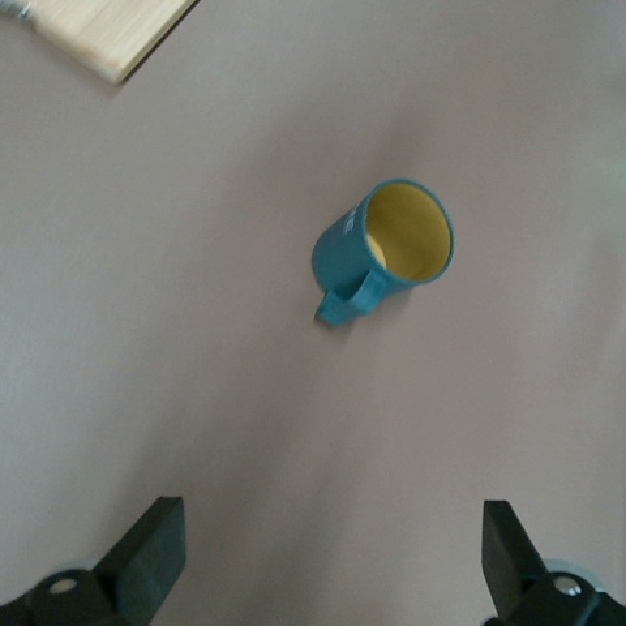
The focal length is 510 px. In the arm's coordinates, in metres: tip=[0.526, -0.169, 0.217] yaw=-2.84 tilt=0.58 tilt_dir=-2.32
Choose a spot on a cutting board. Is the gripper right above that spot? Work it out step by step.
Cutting board: at (108, 33)
Where the gripper would land: (197, 461)
Gap right in the image ~ -0.079 m
Gap up in the image ~ 0.308 m
Image right, in the arm's axes = (cos(yaw), sin(yaw)) = (cos(-2.84), sin(-2.84)) = (-0.955, -0.297)
Image up, in the arm's axes = (-sin(yaw), cos(yaw)) = (0.297, -0.955)
Move = gap right * image right + gap up * image up = -0.079 * (-0.955, -0.297) + 0.308 * (0.297, -0.955) = (0.167, -0.271) m
Target = tip + move = (0.526, -0.169) + (0.167, -0.271) = (0.693, -0.440) m
Distance to move = sqrt(0.167**2 + (-0.271)**2) = 0.318 m
Lined up (within 0.02 m)? 0.318 >= 0.02, so no
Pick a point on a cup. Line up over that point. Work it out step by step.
Cup: at (390, 247)
Where the gripper would land: (197, 461)
Gap right in the image ~ 0.149 m
Gap up in the image ~ 0.173 m
Image right, in the arm's axes = (cos(yaw), sin(yaw)) = (cos(-2.84), sin(-2.84)) = (-0.955, -0.297)
Image up, in the arm's axes = (-sin(yaw), cos(yaw)) = (0.297, -0.955)
Move = gap right * image right + gap up * image up = 0.149 * (-0.955, -0.297) + 0.173 * (0.297, -0.955) = (-0.091, -0.209) m
Target = tip + move = (0.526, -0.169) + (-0.091, -0.209) = (0.435, -0.378) m
Distance to move = sqrt((-0.091)**2 + (-0.209)**2) = 0.228 m
Lined up before the move (within 0.02 m)? 0.228 >= 0.02, so no
